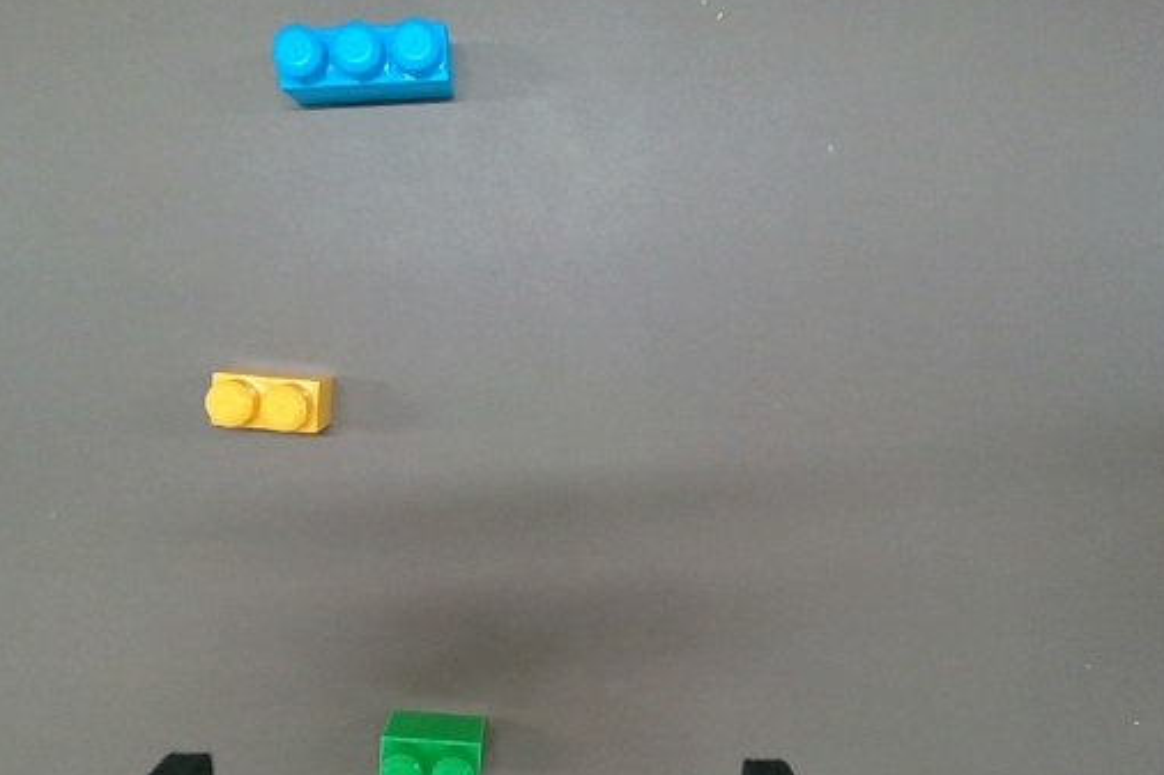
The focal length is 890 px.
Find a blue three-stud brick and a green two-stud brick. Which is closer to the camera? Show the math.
Blue three-stud brick: at (364, 60), depth ≈ 48.1 cm
Green two-stud brick: at (433, 750), depth ≈ 55.9 cm
Compare the depths: 48.1 < 55.9
Closer to the camera: blue three-stud brick
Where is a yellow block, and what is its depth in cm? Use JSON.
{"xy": [267, 403], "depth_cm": 51.2}
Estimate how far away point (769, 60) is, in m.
0.53
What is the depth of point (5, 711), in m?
0.58
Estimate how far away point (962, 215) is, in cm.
54.2
